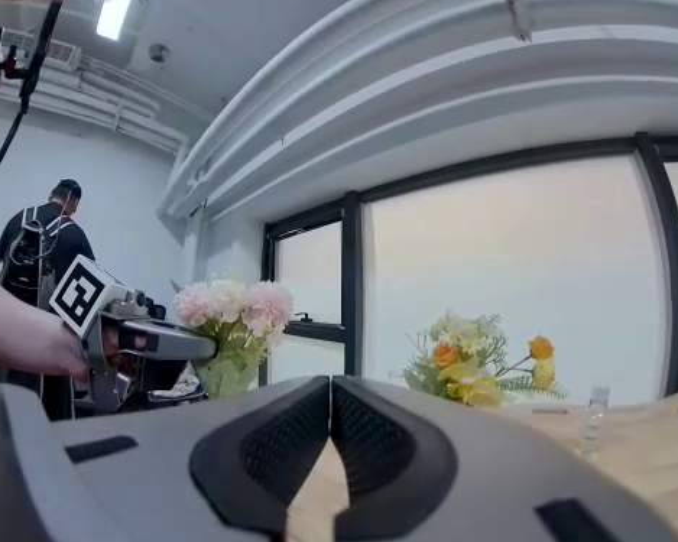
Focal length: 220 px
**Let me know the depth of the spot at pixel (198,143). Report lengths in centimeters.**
104.8 centimeters.

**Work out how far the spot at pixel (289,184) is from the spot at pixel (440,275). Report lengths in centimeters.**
102.7 centimeters.

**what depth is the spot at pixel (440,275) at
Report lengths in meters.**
1.053 meters.

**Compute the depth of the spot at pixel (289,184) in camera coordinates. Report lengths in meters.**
1.302 meters.

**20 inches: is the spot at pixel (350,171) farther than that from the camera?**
Yes.

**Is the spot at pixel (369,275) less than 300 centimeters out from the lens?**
Yes.

